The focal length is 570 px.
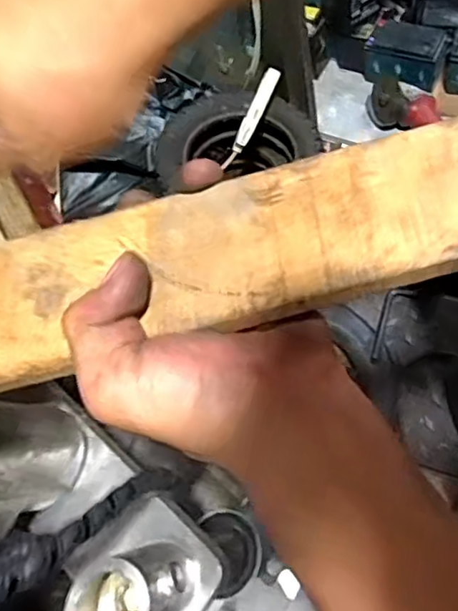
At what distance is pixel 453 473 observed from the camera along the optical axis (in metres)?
0.833

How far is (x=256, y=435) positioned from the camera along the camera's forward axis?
0.233 m

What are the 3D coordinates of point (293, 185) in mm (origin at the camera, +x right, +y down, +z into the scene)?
(30, -56, 256)

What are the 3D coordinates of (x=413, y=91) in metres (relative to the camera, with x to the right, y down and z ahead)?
(0.352, -0.413, 1.000)

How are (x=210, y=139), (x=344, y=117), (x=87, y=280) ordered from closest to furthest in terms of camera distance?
(x=87, y=280) < (x=210, y=139) < (x=344, y=117)

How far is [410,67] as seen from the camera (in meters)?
1.056

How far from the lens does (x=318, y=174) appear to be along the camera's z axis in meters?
0.253

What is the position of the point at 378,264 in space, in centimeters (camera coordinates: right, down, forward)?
(6.2, -1.8, 22.7)

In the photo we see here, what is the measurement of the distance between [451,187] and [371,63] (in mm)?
1009

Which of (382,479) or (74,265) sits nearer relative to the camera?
(382,479)

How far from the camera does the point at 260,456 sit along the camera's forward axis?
9.24 inches

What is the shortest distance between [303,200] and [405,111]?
0.857 m

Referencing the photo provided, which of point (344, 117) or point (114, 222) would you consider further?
point (344, 117)

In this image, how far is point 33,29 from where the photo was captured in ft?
0.738

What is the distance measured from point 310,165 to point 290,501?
140 mm

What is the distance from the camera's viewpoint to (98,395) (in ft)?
0.775

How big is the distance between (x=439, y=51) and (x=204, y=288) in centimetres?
99.9

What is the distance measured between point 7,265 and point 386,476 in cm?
19.7

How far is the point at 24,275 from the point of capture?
29.1 centimetres

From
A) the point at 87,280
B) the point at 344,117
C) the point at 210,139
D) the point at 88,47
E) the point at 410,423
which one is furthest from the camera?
the point at 344,117

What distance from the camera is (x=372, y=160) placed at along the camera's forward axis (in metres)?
0.245

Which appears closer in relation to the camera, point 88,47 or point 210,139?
point 88,47

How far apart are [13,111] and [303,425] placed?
0.168 metres
